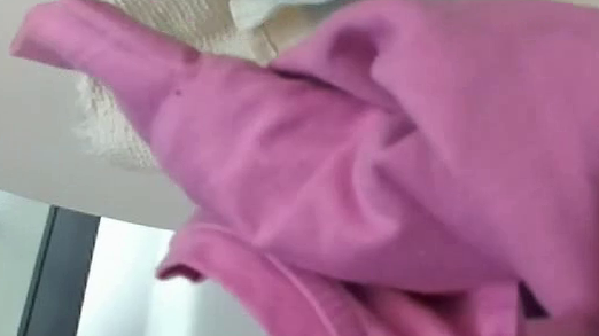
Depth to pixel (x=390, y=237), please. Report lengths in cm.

15.2

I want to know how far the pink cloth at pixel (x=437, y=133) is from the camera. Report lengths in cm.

13.7

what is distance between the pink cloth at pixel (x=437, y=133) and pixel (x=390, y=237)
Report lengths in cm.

2.4

